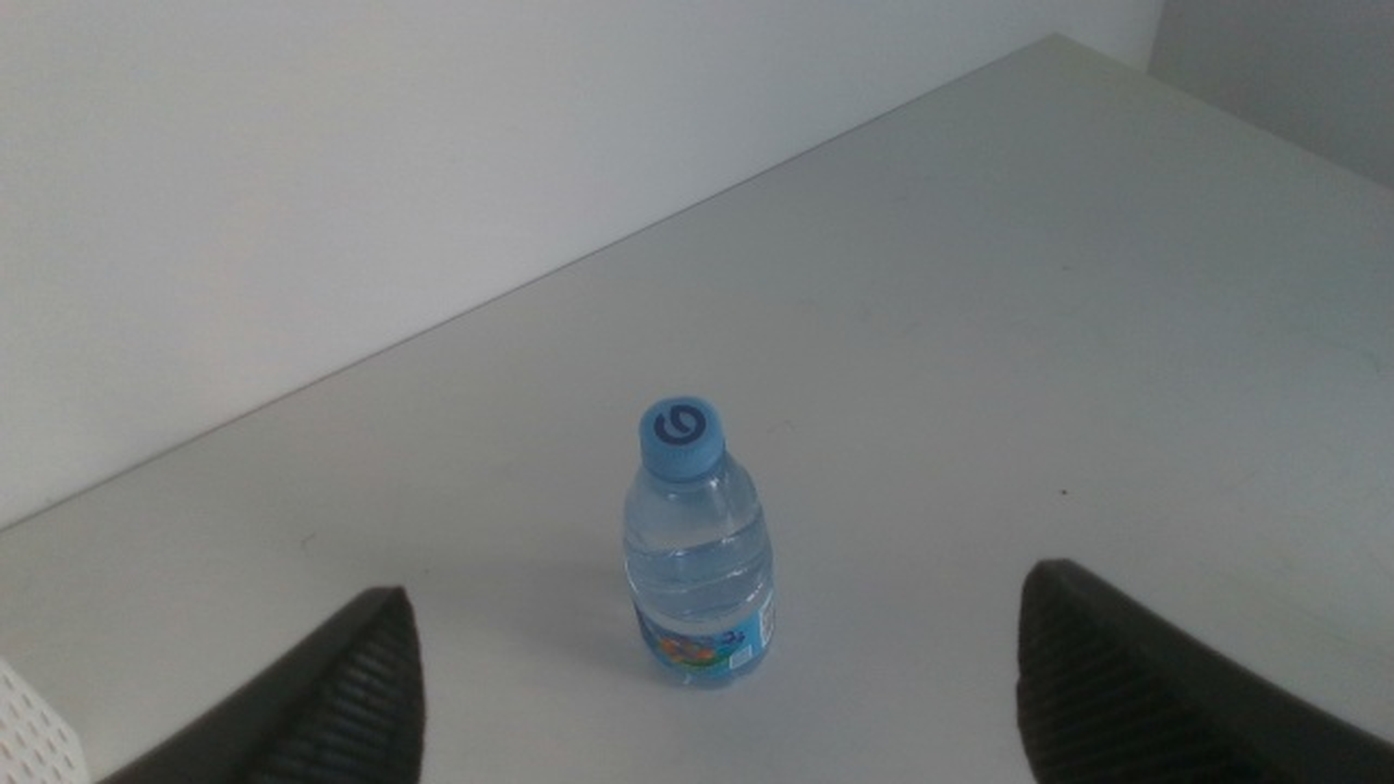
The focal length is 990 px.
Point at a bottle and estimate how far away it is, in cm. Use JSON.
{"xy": [700, 556], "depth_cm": 39.4}
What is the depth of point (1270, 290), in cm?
61.8
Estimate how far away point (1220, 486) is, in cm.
52.3
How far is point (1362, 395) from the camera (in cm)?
55.3
